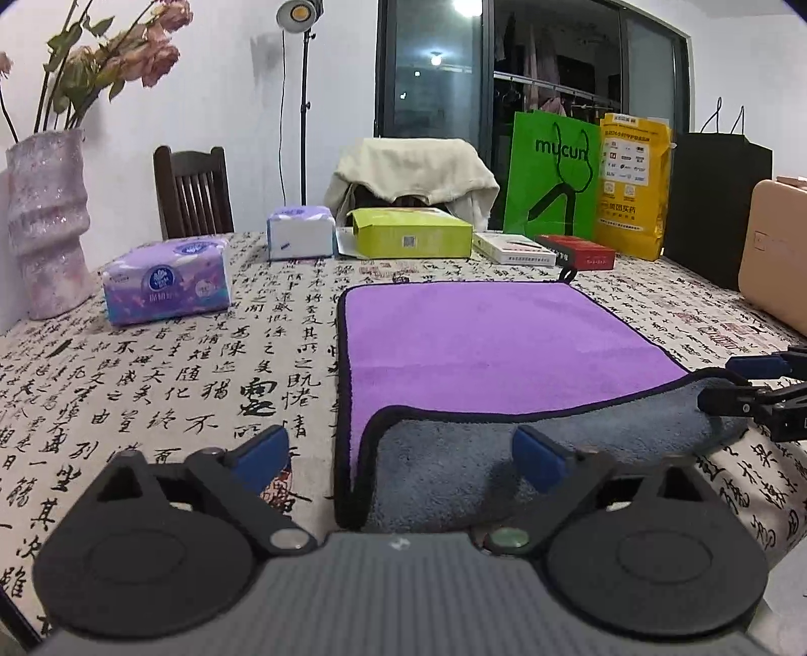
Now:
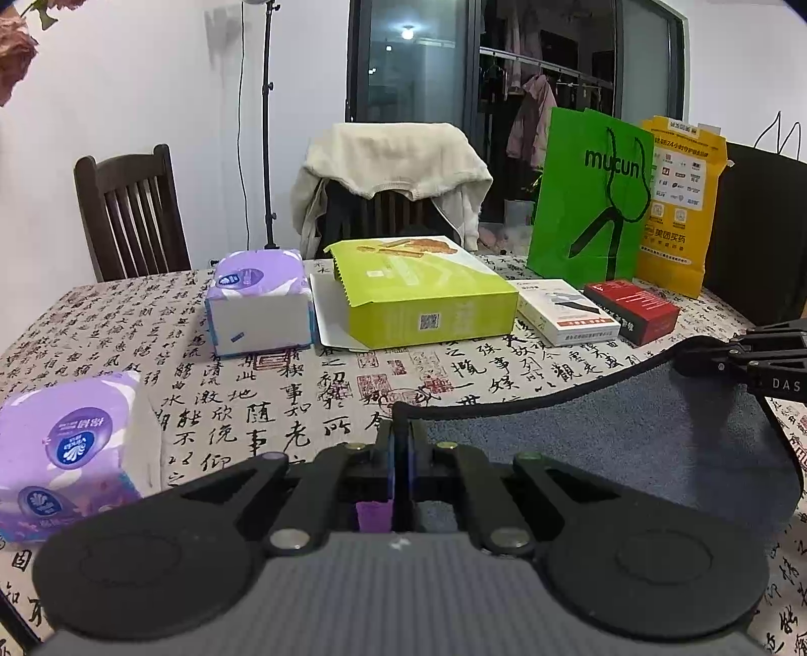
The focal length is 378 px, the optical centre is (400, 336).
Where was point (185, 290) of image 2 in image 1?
[243, 240]
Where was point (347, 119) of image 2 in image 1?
[375, 137]
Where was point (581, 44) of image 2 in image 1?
[598, 68]
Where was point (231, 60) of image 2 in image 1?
[273, 81]
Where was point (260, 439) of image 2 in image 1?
[294, 284]
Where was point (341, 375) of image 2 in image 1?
[349, 266]
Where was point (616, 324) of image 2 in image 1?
[551, 254]
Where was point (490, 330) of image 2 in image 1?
[453, 253]
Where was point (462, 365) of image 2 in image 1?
[429, 266]
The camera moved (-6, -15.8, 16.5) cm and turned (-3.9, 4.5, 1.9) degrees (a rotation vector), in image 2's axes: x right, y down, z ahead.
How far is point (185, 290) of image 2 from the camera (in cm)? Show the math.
Match in image 1: (243, 240)
Lens distortion: too large to triangulate
Depth by eye ≈ 46.9 cm
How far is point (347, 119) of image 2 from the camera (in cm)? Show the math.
Match in image 1: (375, 137)
Lens distortion: too large to triangulate
Depth by eye ≈ 159.9 cm
